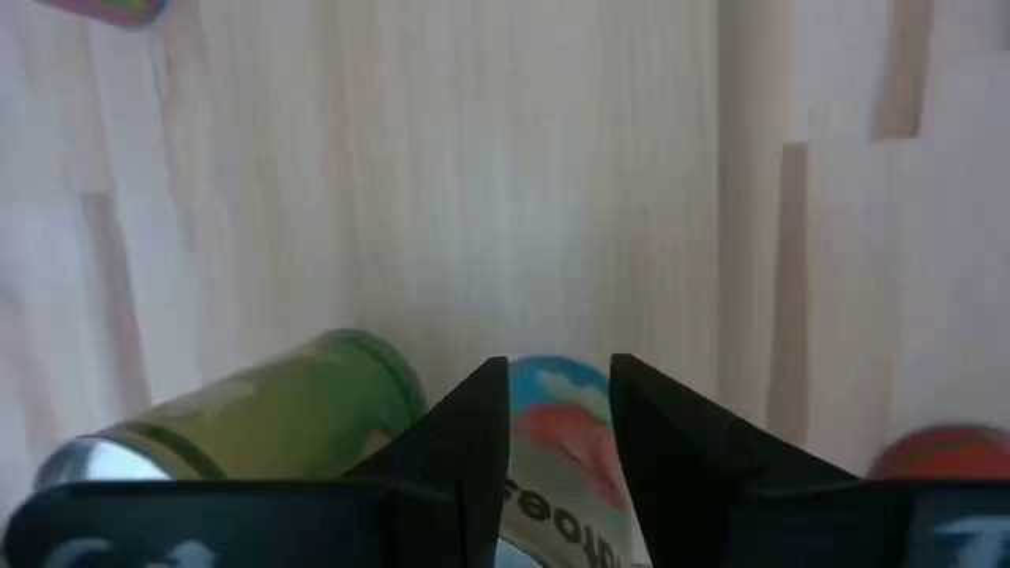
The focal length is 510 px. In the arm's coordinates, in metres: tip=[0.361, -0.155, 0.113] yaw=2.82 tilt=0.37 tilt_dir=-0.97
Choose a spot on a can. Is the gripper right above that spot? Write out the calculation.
Can: pixel (289, 420)
Spot straight below the gripper: (614, 299)
Error right in the picture: about -0.092 m
Error up in the picture: about -0.028 m
Picture right, in the arm's axes = (cos(yaw), sin(yaw)) = (cos(2.82), sin(2.82)) = (-0.949, 0.316)
Picture up, in the arm's axes = (-sin(yaw), cos(yaw)) = (-0.316, -0.949)
Move = error right * picture right + error up * picture up = -0.092 * (-0.949, 0.316) + (-0.028) * (-0.316, -0.949) = (0.096, -0.003) m
Target = tip + move = (0.361, -0.155) + (0.096, -0.003) = (0.457, -0.158) m
Length of the move = sqrt(0.096^2 + (-0.003)^2) = 0.096 m
Lined up (within 0.02 m)? 0.096 >= 0.02, so no
